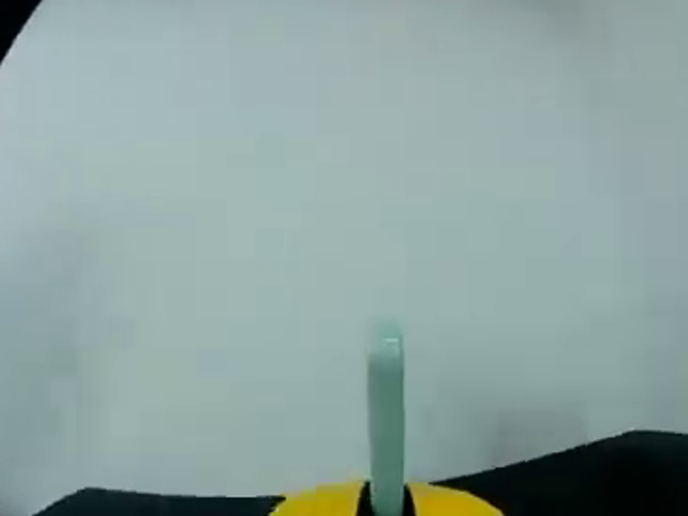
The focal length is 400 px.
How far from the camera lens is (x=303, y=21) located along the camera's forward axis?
78.9 centimetres

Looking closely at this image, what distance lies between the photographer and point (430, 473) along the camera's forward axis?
24.05 inches

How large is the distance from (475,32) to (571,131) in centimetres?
34.8

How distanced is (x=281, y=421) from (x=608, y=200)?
2.854 ft

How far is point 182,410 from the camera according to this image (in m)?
0.589

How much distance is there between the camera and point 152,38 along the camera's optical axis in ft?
2.392

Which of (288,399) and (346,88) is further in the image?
(346,88)

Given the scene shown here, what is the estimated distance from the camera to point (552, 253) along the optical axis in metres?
0.738

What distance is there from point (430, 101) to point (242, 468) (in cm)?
79.3

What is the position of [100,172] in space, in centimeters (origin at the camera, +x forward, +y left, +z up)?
(65.4, 47.8, 17.6)

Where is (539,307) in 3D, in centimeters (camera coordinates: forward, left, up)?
(70.7, -38.3, -9.2)

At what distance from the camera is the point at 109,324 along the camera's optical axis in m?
0.600

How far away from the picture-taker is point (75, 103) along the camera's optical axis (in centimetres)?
67.1

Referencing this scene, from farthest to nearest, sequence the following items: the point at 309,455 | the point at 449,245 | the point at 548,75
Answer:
1. the point at 548,75
2. the point at 449,245
3. the point at 309,455

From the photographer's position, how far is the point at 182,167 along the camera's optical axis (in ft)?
2.236

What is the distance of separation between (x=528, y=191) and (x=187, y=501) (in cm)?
88.8

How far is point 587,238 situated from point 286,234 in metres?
0.643

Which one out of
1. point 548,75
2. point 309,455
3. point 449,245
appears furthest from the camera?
point 548,75

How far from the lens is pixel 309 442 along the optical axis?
23.74 inches

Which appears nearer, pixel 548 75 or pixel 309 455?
pixel 309 455

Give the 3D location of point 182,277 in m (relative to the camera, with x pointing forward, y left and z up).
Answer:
(0.639, 0.278, -0.028)

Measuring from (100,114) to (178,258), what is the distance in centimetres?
38.4

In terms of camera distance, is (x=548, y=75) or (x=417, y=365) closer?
(x=417, y=365)
